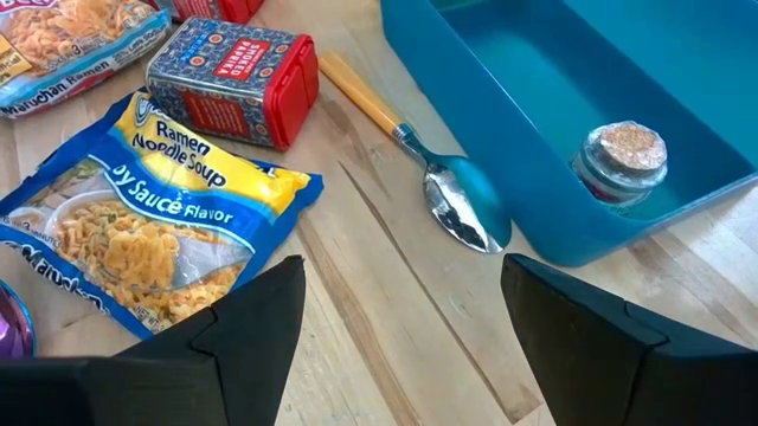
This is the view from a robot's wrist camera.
* **alignment offset from the gripper axis to the spice jar seen at (x=622, y=160):** 99 mm to the right, then 17 mm up.
* **tool-frame planar end effector move to the red tin seen at (x=237, y=77):** 90 mm to the left, then 50 mm up.
* **the red tin seen at (x=237, y=77) offset from the jaw tips along pointing direction:** 135 mm.
* **forward reach from the fingertips to the blue-and-yellow ramen packet seen at (x=154, y=226):** 70 mm.
* **fingertips → the spoon seen at (x=462, y=213):** 117 mm.
* **the blue-and-yellow ramen packet seen at (x=154, y=226) sideways distance from gripper:** 115 mm to the left.
* **remaining stroke from the gripper tips to the spice jar seen at (x=622, y=160):** 73 mm.
